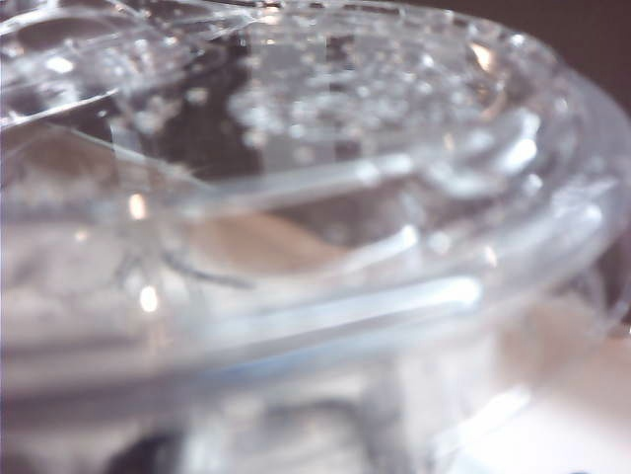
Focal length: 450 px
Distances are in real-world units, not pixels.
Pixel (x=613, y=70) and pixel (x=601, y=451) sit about 27 cm from each other.
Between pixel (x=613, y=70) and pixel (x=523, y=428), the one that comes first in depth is pixel (x=613, y=70).
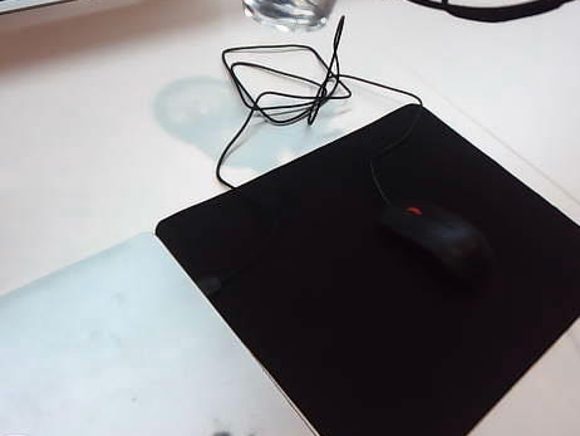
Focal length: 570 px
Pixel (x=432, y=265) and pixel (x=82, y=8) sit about 51 cm from each other.
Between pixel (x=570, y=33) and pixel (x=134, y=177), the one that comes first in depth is pixel (x=134, y=177).
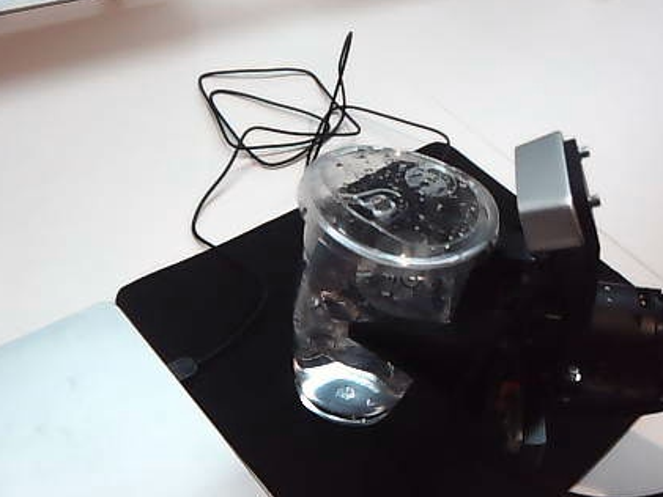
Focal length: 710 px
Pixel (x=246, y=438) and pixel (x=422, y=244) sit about 18 cm from each other.
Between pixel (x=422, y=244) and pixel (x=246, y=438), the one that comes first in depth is pixel (x=422, y=244).
